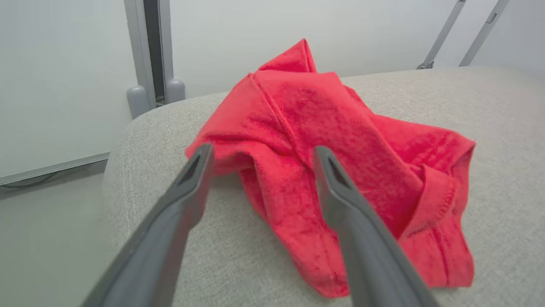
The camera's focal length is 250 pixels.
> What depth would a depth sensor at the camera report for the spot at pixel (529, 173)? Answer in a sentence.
The photo places the spot at pixel (529, 173) at a depth of 275 mm.
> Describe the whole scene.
A crumpled red cloth lies on a light grey, speckled surface with a rounded edge. Two dark gripper fingers reach in from the bottom of the view. Behind the surface are pale panels with grey metal-looking supports.
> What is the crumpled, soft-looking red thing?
A piece of red cloth.
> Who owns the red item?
I can't tell from the photo.
